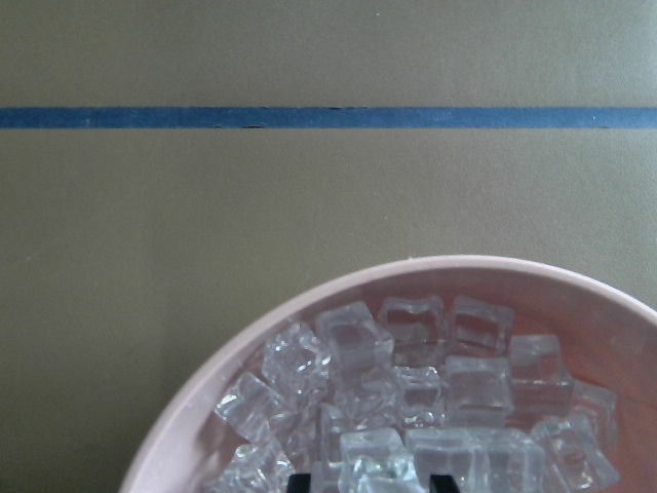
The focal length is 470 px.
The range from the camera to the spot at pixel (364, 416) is 177 millimetres.
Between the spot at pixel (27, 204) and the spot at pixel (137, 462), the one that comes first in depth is the spot at pixel (137, 462).
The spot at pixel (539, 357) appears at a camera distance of 179 millimetres.
